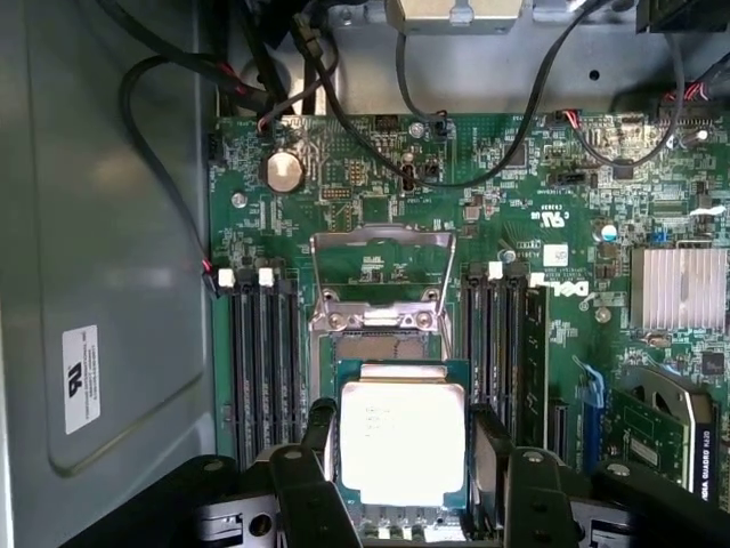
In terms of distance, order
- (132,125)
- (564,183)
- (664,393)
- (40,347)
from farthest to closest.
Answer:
(564,183) > (664,393) > (132,125) > (40,347)

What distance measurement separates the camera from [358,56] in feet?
0.815

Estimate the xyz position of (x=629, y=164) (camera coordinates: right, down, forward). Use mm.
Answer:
(132, -57, 222)

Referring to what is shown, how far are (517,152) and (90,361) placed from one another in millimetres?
214

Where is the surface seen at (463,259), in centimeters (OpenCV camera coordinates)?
(5.3, -1.0, 24.0)

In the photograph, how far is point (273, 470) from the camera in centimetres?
9.5

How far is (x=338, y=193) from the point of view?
23.9 centimetres

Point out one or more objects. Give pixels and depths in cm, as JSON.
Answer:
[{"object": "cpu", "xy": [403, 442], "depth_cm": 13.9}, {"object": "silver heatsink", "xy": [680, 288], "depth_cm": 23.1}]

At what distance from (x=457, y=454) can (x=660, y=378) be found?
116mm

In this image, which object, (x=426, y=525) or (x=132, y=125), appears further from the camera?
(x=426, y=525)

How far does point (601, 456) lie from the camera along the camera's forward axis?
0.232m

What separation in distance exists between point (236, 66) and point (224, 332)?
150 millimetres

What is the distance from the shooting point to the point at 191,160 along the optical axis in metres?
0.222

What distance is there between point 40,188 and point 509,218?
0.203 metres

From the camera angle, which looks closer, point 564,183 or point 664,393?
point 664,393

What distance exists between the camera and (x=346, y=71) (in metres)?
0.249

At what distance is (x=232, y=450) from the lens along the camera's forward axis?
24.8 cm

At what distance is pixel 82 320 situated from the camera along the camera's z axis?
0.137 m
